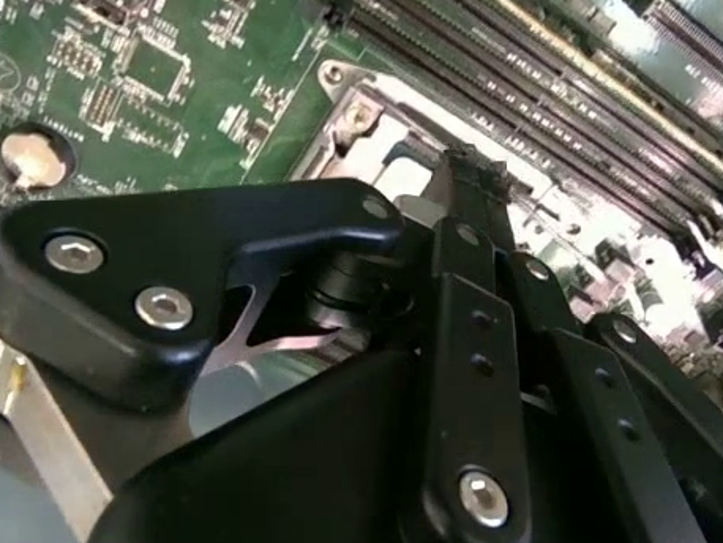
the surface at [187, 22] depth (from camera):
17.9 cm
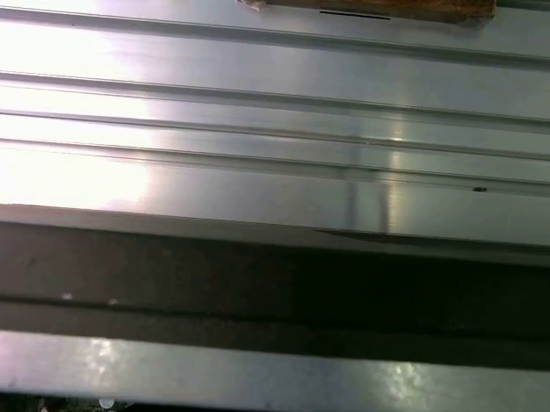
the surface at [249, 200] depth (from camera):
21.9 cm
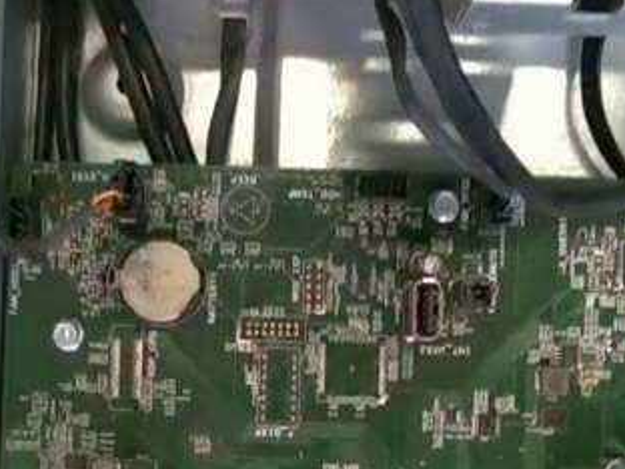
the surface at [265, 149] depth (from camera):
22.1 cm
